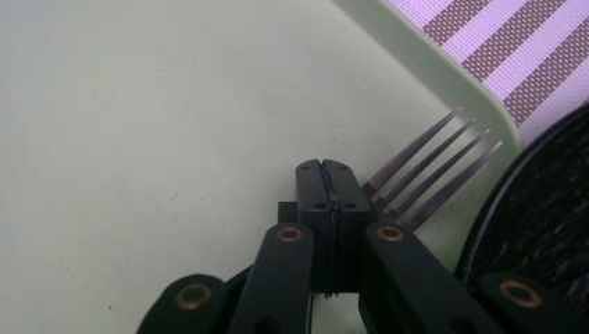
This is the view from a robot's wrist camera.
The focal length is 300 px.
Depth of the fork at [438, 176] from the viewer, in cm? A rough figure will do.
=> 11 centimetres
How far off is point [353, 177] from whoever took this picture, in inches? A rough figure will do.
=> 4 inches
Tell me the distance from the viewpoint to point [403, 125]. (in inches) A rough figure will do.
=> 5 inches
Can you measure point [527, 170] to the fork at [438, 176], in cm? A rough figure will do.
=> 3 centimetres
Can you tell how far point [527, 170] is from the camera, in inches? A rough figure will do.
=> 4 inches
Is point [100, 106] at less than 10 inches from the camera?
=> Yes
